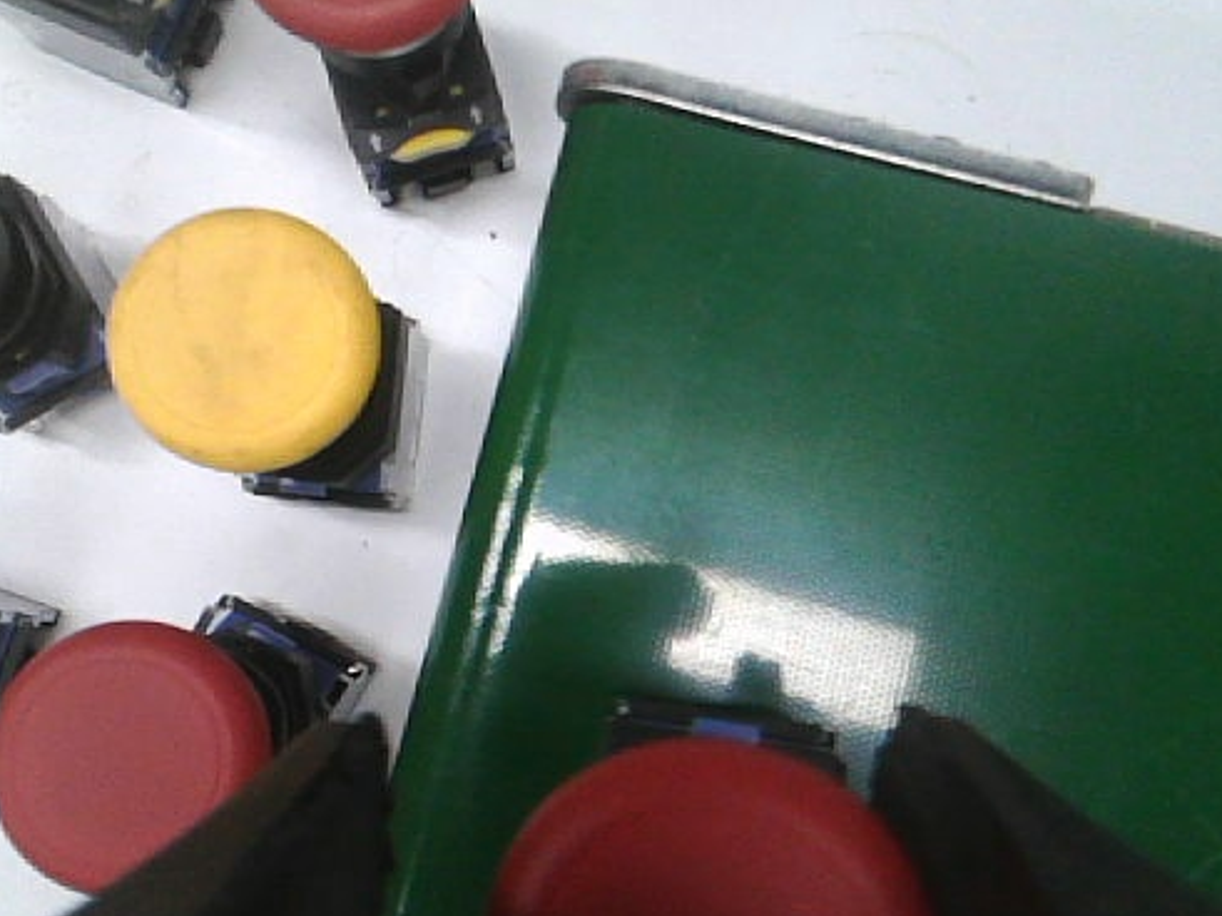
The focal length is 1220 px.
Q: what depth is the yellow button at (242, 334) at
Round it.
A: About 17 centimetres.
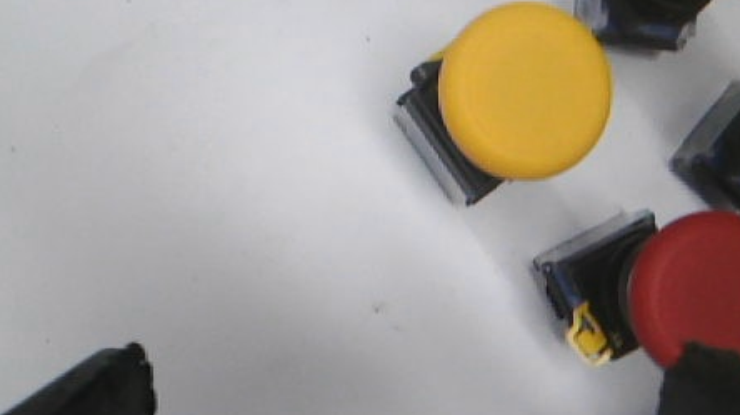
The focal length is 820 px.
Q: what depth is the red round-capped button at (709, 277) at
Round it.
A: About 18 centimetres.
